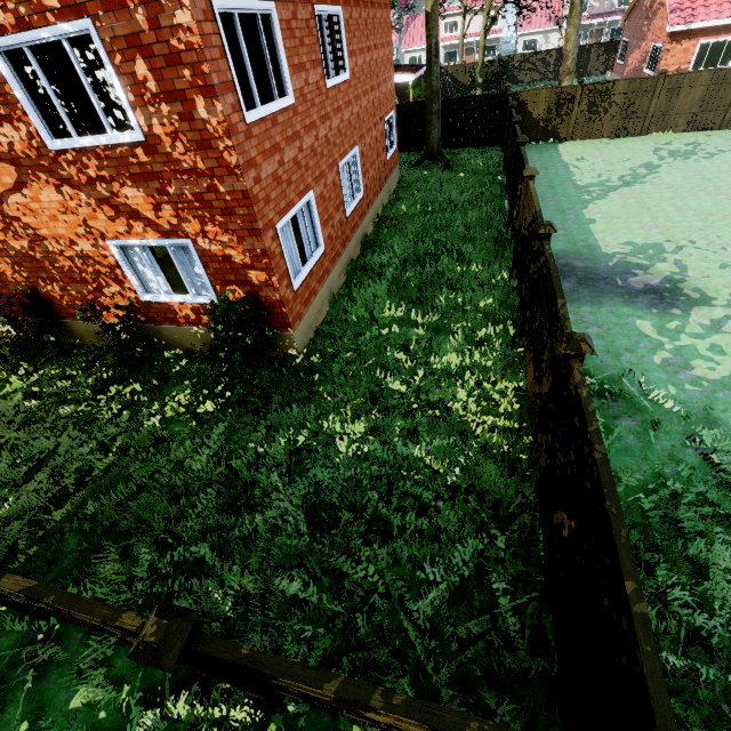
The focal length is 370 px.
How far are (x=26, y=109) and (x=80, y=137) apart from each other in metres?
0.84

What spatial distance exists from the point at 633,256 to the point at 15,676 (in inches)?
569

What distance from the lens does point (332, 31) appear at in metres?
9.08

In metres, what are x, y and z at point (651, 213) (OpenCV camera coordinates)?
(9.16, -4.88, 11.70)

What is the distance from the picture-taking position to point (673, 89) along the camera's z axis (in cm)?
1675

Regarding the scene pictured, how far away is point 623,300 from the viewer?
28.0 feet

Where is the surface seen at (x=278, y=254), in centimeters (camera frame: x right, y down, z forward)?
(-167, -212, 697)

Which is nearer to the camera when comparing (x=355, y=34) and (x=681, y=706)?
(x=681, y=706)

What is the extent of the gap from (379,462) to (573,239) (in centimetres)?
954

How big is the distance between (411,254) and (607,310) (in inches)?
216

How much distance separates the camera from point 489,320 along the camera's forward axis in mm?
8336

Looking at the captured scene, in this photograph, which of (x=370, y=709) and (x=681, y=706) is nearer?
(x=370, y=709)

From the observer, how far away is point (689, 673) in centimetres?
377

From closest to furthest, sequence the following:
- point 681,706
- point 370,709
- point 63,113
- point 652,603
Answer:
point 370,709, point 681,706, point 652,603, point 63,113

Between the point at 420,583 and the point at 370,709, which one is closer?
the point at 370,709

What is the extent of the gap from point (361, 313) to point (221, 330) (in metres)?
3.41

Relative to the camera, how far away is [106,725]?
403 cm

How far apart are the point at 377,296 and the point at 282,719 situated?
8.36 meters

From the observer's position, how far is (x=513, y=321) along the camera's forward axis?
27.7ft

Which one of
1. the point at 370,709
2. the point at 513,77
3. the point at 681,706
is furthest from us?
the point at 513,77

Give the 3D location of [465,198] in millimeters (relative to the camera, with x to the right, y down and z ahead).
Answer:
(3943, -6603, 14422)

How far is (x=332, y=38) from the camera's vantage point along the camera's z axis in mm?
9078

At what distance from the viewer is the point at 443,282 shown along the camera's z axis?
384 inches
